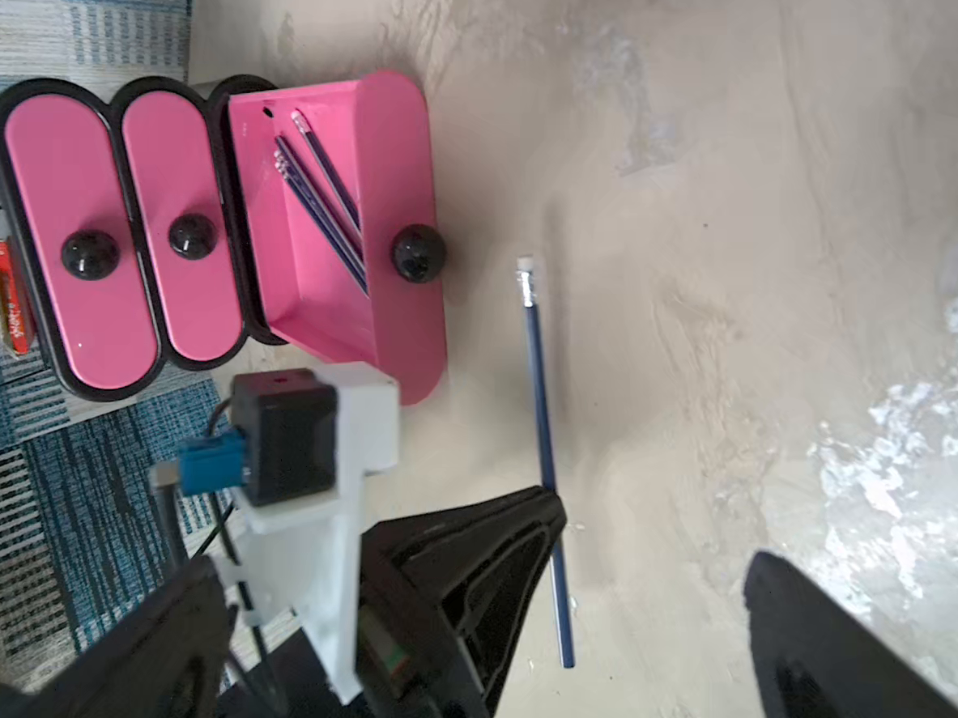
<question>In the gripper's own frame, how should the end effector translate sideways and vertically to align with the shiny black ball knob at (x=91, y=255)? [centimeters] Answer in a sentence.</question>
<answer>The gripper should go 24.2 cm to the left and 4.6 cm down.</answer>
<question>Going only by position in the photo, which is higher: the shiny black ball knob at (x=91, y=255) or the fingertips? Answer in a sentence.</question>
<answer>In the photo, the shiny black ball knob at (x=91, y=255) appears higher than the fingertips.</answer>
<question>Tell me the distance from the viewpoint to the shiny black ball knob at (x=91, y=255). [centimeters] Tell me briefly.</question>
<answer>Estimated at 33.2 cm.</answer>
